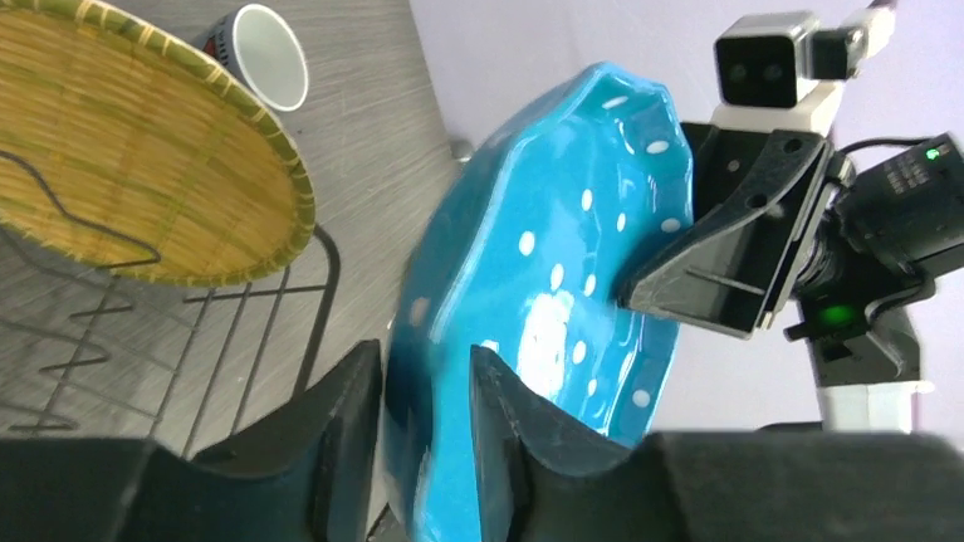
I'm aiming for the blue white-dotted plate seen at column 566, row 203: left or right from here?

right

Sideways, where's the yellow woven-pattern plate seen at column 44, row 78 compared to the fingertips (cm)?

14.9 left

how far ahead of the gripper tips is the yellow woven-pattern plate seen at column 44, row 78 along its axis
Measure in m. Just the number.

0.115

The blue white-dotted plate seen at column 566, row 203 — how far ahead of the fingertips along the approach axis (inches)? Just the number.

2.7

